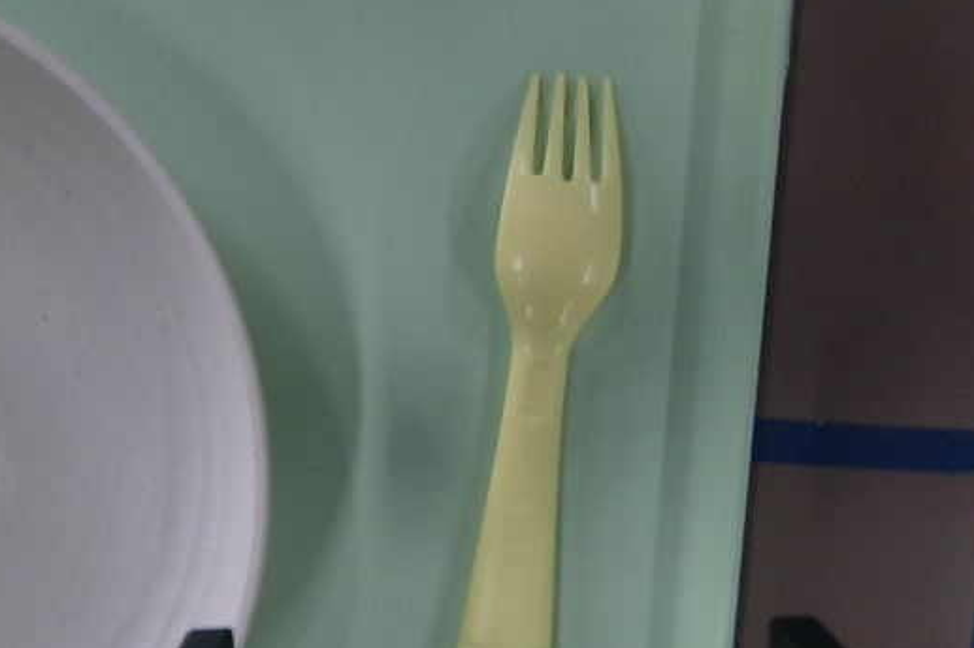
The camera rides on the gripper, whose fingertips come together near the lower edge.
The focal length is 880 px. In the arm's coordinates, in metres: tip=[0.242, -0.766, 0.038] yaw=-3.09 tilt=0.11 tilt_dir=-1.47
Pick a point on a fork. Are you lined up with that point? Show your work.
Fork: at (560, 221)
Spot straight below the gripper: (490, 601)
Error right in the image ≈ 0.016 m
Error up in the image ≈ 0.079 m
Image right, in the arm's axes = (cos(yaw), sin(yaw)) = (cos(-3.09), sin(-3.09)) = (-0.999, -0.052)
Image up, in the arm's axes = (-sin(yaw), cos(yaw)) = (0.052, -0.999)
Move = error right × image right + error up × image up = 0.016 × (-0.999, -0.052) + 0.079 × (0.052, -0.999) = (-0.012, -0.080) m
New position = tip + move = (0.242, -0.766) + (-0.012, -0.080) = (0.230, -0.846) m
Distance to move = √((-0.012)² + (-0.080)²) = 0.081 m
Lined up (within 0.02 m)? 0.081 ≥ 0.02, so no
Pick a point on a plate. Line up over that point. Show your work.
Plate: at (48, 471)
Spot straight below the gripper: (490, 601)
Error right in the image ≈ -0.095 m
Error up in the image ≈ 0.030 m
Image right, in the arm's axes = (cos(yaw), sin(yaw)) = (cos(-3.09), sin(-3.09)) = (-0.999, -0.052)
Image up, in the arm's axes = (-sin(yaw), cos(yaw)) = (0.052, -0.999)
Move = error right × image right + error up × image up = -0.095 × (-0.999, -0.052) + 0.030 × (0.052, -0.999) = (0.096, -0.025) m
New position = tip + move = (0.242, -0.766) + (0.096, -0.025) = (0.338, -0.791) m
Distance to move = √(0.096² + (-0.025)²) = 0.099 m
Lined up before the move (within 0.02 m)? 0.099 ≥ 0.02, so no
